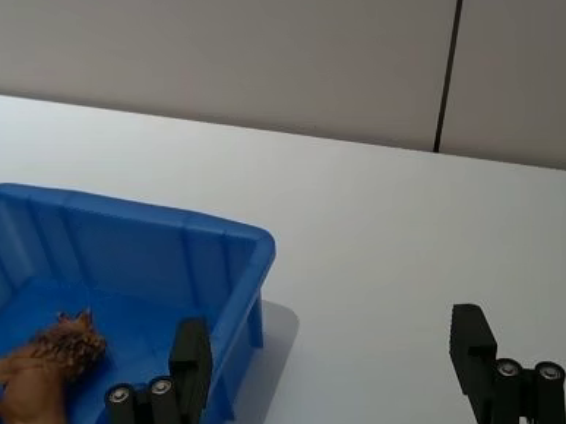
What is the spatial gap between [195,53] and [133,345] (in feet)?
0.855

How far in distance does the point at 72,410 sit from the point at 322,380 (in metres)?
0.132

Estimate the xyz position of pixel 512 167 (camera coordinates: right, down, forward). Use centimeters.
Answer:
(18.6, -3.6, 45.6)

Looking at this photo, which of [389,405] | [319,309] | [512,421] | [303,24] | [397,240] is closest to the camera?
[512,421]

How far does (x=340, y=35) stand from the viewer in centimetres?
44.4

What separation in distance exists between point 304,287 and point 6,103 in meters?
0.356

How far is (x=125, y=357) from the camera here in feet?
1.089

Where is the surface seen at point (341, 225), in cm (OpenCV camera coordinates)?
(4.2, 1.0, 41.4)

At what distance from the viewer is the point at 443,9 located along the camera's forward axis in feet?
1.344

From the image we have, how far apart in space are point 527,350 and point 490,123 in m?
0.199

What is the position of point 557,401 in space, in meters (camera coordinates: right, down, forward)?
(0.070, 0.048, 0.144)

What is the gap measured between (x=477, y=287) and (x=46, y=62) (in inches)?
16.71

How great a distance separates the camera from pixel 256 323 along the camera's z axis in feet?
1.049

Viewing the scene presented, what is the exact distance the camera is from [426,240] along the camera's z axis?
0.400 meters

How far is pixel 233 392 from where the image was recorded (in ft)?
0.991

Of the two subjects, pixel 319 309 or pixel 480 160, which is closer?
pixel 319 309

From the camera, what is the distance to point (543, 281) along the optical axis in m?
0.368

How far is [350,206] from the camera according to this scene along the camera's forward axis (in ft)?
1.406

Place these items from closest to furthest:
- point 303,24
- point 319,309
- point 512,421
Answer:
point 512,421 < point 319,309 < point 303,24

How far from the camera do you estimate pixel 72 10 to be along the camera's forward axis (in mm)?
493

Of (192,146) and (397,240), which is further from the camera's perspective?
(192,146)

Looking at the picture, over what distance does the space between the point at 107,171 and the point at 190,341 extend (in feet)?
1.080

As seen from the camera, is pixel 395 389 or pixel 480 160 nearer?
pixel 395 389
